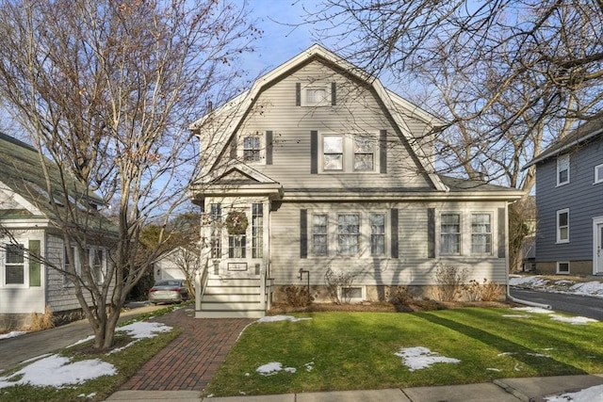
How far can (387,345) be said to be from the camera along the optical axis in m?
7.71

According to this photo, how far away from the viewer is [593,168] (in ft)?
65.1

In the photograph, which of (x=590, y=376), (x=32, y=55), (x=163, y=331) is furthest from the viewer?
(x=163, y=331)

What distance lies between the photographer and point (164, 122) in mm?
7934

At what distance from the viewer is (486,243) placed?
46.4 feet

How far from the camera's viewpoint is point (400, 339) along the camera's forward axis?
8203 mm

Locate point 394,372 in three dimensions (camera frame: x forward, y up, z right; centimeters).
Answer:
(626, -237, 128)

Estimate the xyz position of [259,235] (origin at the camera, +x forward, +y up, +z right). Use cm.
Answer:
(1344, -103, -124)

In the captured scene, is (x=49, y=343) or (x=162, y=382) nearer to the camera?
(x=162, y=382)

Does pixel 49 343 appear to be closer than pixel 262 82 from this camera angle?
Yes

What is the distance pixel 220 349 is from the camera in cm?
811

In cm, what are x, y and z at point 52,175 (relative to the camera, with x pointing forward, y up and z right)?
(1694, 95, -932)

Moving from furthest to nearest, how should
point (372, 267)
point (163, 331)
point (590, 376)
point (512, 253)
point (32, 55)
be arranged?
point (512, 253) → point (372, 267) → point (163, 331) → point (32, 55) → point (590, 376)

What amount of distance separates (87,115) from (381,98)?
8913mm

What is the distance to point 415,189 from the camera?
13.9 m

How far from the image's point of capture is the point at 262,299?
38.8 feet

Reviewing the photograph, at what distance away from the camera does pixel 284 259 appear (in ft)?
45.8

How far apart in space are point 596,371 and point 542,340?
194cm

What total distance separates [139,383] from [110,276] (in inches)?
96.4

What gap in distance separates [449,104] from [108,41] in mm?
5613

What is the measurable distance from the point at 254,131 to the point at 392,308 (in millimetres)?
6881

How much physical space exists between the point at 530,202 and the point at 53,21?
101 ft

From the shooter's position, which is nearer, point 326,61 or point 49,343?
point 49,343
